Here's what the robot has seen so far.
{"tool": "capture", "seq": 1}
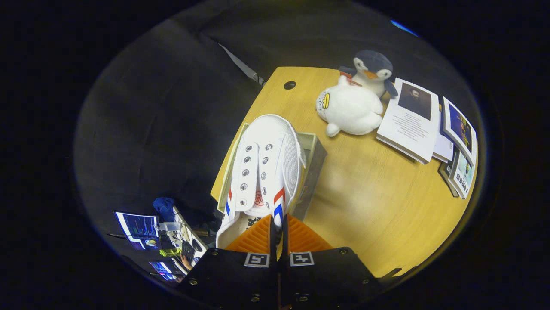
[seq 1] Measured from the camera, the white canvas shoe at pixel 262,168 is 5.9 inches away.
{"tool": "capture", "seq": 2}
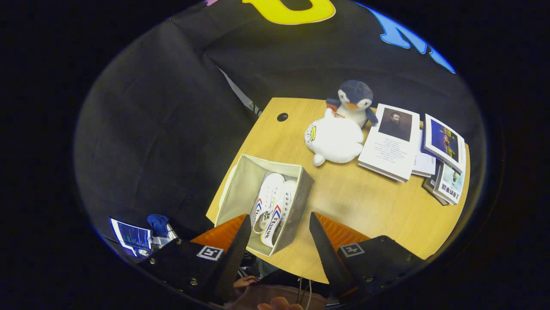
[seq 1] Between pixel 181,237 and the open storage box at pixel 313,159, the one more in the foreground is the open storage box at pixel 313,159.
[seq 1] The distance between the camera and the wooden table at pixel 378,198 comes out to 11.9 inches.
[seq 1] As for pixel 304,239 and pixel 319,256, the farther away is pixel 304,239.
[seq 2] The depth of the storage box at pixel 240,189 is 15.2 inches.
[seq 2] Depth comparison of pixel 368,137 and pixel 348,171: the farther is pixel 348,171.
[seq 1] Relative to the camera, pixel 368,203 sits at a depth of 12.4 inches.
